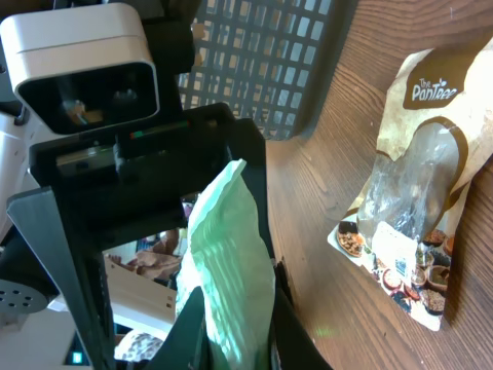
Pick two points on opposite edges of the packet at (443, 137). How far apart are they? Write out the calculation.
Actual size: about 22.1 cm
Edge pixels: (381, 287), (487, 35)
Apparent size = sqrt((487 - 381)^2 + (287 - 35)^2) = 273 px
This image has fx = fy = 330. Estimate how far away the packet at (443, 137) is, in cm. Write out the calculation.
Depth = focal length * actual size / apparent size = 330 * 22.1 / 273 = 26.7 cm
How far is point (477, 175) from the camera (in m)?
0.250
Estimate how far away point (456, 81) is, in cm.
25.5
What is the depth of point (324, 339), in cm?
43.5
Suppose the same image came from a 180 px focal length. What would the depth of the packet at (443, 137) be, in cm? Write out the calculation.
Depth = focal length * actual size / apparent size = 180 * 22.1 / 273 = 14.6 cm
